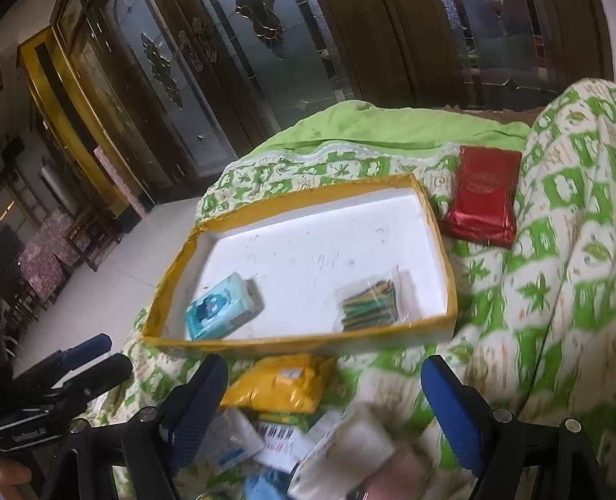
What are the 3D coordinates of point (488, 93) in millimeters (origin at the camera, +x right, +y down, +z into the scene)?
(597, -564, 688)

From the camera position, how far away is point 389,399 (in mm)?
165

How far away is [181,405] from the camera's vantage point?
0.071 m

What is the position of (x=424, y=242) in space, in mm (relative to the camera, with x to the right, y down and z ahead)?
(112, -9, 251)

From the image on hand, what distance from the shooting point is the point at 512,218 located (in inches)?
8.05

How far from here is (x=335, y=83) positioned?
38.05 inches

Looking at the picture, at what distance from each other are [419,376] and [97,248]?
3148 mm

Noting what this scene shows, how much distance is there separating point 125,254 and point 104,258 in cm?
54.4

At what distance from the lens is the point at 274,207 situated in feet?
1.122

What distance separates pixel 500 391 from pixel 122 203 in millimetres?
2923

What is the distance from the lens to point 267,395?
0.164m

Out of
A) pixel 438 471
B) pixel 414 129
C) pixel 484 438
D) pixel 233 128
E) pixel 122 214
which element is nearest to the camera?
pixel 484 438

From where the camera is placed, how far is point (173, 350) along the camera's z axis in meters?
0.230

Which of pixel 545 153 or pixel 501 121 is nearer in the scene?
pixel 545 153

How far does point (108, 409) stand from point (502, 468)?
15.01 inches

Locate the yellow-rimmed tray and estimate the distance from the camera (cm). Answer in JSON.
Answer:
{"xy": [283, 342], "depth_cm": 18.3}

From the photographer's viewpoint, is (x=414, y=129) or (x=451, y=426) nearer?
(x=451, y=426)

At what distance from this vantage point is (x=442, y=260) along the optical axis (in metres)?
0.183
